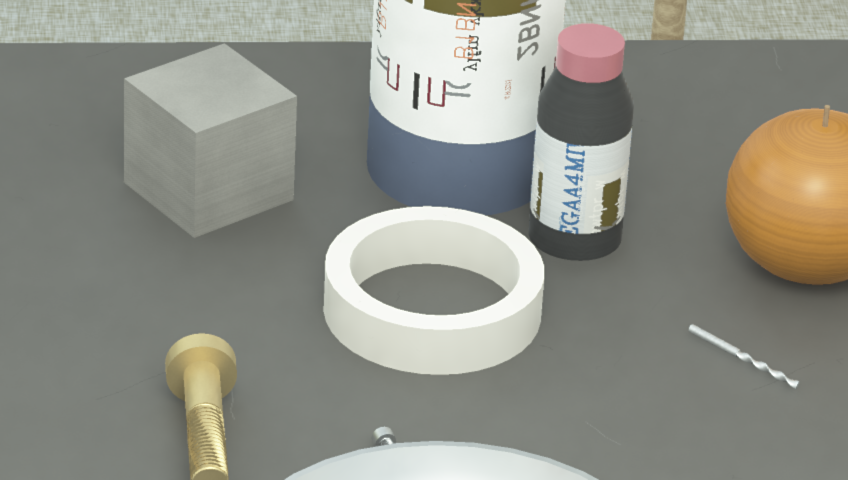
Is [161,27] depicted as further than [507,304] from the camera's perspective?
Yes

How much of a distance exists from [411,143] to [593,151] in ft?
0.307

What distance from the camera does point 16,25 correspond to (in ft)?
10.727

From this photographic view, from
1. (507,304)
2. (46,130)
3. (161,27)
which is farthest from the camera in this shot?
(161,27)

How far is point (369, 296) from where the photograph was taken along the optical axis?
5.444 ft

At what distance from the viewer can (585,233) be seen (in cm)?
172.6

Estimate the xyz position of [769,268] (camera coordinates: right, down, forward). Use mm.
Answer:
(156, 13, 1709)

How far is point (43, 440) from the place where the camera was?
5.252 feet

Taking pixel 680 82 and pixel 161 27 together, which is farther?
pixel 161 27

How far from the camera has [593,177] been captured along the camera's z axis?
5.608 feet

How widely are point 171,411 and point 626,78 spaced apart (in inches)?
14.12

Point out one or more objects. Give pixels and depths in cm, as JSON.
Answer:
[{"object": "bolt", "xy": [203, 392], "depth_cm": 159.6}]

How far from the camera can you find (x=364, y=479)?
153.7 centimetres

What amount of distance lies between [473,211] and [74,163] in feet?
0.624

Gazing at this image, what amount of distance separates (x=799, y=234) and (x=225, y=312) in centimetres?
25.8

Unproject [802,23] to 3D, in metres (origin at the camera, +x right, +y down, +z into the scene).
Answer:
(0.333, -0.191, 3.337)

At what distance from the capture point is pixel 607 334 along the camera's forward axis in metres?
1.686

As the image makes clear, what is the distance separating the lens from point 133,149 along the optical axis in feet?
5.752
